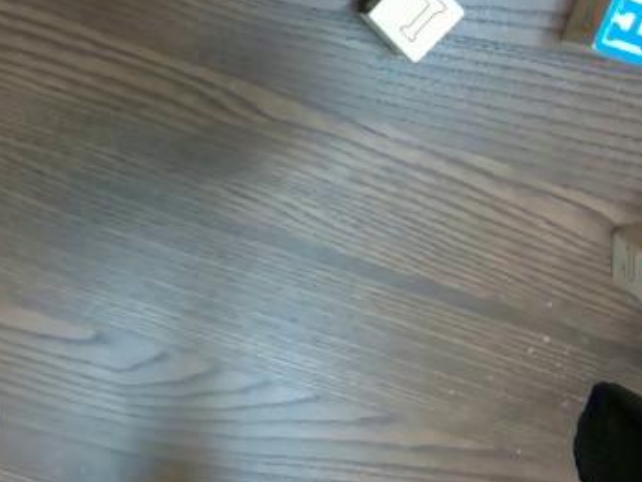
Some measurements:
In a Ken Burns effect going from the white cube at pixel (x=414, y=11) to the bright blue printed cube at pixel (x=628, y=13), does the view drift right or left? right
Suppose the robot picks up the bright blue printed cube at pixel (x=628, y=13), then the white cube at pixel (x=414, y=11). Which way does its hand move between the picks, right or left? left
